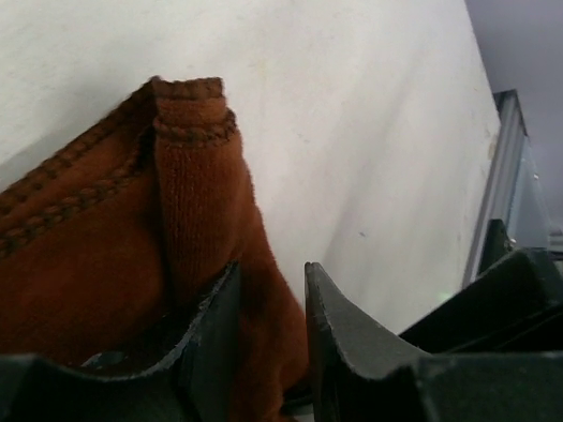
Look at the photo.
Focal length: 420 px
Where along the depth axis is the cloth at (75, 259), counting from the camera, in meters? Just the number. 0.117
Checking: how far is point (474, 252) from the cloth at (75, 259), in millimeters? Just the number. 376
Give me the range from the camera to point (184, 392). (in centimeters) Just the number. 6.9
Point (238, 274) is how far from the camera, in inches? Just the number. 5.5
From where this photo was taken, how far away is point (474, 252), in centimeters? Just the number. 40.1
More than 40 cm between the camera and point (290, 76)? no
